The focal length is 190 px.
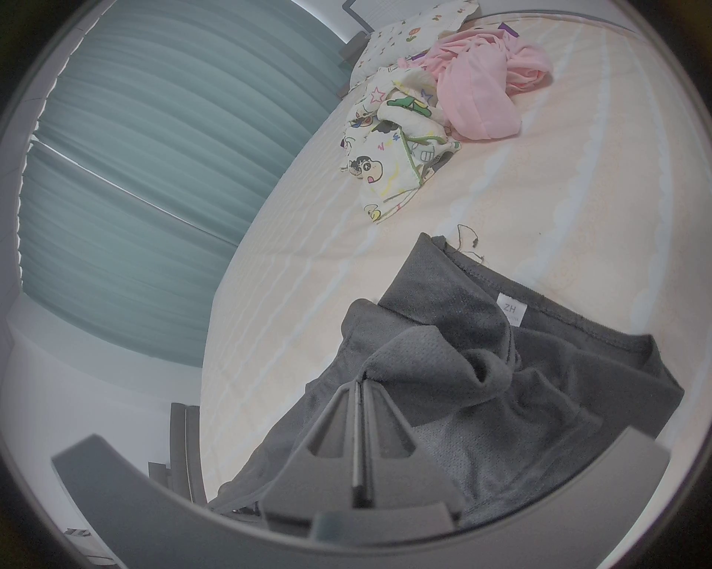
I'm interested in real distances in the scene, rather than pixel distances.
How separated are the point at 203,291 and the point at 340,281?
175.4 cm

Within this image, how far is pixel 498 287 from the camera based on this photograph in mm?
108

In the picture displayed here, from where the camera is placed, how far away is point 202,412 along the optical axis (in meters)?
0.546

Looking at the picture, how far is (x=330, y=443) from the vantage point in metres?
0.050

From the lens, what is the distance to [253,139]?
3.248 feet

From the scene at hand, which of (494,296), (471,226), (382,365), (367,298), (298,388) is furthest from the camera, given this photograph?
(298,388)

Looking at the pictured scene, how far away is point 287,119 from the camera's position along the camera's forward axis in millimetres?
1006

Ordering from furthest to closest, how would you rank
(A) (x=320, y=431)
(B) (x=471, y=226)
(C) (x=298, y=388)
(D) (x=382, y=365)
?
(C) (x=298, y=388)
(B) (x=471, y=226)
(D) (x=382, y=365)
(A) (x=320, y=431)

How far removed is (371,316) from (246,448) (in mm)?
343

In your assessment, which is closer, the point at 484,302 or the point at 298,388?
the point at 484,302

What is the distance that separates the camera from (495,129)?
0.125 m

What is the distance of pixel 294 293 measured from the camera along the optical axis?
0.293 meters

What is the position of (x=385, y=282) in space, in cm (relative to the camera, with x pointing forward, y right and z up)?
(17.6, 2.7, 0.2)

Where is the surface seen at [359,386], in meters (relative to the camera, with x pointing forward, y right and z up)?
(0.081, 0.002, -0.046)

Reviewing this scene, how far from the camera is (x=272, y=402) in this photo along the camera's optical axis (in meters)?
0.236

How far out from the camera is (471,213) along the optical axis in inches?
5.45

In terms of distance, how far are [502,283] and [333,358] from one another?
0.533 ft

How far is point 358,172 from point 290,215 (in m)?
0.290

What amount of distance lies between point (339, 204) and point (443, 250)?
21.1 cm

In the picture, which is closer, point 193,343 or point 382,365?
point 382,365

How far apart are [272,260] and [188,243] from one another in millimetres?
1306

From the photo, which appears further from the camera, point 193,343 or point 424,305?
point 193,343

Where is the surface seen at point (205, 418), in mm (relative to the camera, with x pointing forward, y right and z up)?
(492, -538, -479)
